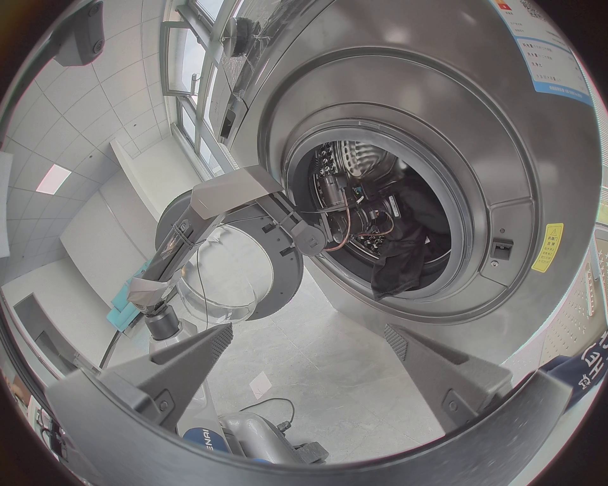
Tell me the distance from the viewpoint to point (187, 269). Approx. 15.1 in.
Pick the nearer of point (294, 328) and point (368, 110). Point (368, 110).
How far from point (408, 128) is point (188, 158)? Approx. 173.9 in.
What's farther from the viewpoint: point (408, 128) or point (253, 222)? Point (253, 222).
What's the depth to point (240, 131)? Approx. 10.6 in.
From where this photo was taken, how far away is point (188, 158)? Approx. 119.2 in.
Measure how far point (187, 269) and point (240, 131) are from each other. Approx. 14.3 in.
